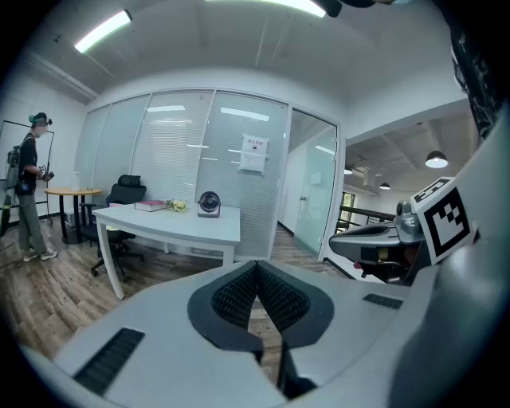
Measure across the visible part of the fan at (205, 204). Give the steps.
True size ≈ 16.8 cm
Edges: (198, 204), (220, 204)
Size in pixels = 220 - 198 = 22 px
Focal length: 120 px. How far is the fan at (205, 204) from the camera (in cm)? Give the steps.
Depth = focal length * true size / size in pixels = 120 * 16.8 / 22 = 91.6 cm
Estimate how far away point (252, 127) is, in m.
1.483
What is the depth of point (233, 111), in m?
1.414
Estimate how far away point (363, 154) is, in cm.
192.5
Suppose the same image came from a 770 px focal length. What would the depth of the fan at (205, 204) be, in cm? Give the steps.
Depth = focal length * true size / size in pixels = 770 * 16.8 / 22 = 588.0 cm
